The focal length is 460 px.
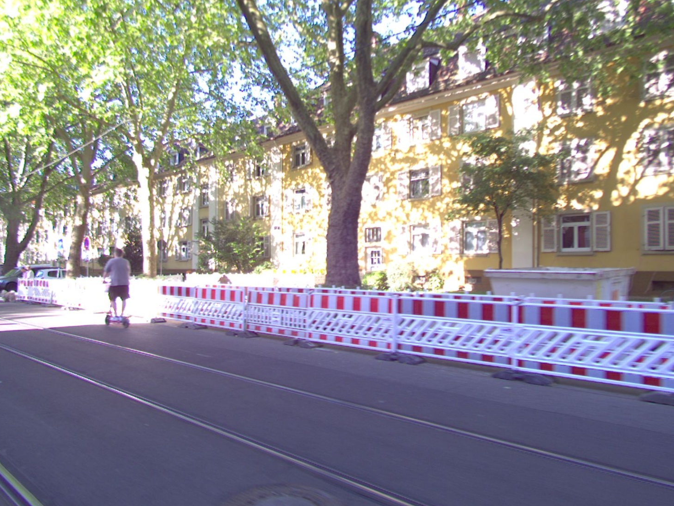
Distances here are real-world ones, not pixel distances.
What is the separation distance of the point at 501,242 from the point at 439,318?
13.1 metres

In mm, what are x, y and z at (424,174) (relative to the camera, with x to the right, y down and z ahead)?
(4712, -4082, 24937)

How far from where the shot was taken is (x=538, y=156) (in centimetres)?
1767

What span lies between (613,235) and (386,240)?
11.0 meters

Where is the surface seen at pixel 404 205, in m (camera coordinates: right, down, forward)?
(3.69, -2.49, 25.18)

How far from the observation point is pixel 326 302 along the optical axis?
896cm

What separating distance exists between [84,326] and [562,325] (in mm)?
11721

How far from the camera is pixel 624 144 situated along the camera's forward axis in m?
18.7

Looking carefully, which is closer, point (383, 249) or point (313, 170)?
point (383, 249)

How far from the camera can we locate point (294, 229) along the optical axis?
3066 cm

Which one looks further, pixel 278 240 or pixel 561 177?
pixel 278 240

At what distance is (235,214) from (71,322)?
22.7 m

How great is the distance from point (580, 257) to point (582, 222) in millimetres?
4996

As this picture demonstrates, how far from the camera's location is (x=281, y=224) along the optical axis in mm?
31372

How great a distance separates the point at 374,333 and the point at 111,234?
155ft

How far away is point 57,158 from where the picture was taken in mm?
40610

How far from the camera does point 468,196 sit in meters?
19.3

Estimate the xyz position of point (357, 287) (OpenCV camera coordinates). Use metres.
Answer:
(0.57, 0.94, 12.90)

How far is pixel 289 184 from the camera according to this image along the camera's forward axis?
3109 cm

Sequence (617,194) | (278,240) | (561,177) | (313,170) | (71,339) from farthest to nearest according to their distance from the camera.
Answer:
(278,240) > (313,170) > (561,177) > (617,194) > (71,339)

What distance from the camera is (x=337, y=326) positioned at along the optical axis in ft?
35.2

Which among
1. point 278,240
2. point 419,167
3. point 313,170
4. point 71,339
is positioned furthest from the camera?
point 278,240

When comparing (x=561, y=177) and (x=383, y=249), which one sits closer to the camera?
(x=561, y=177)
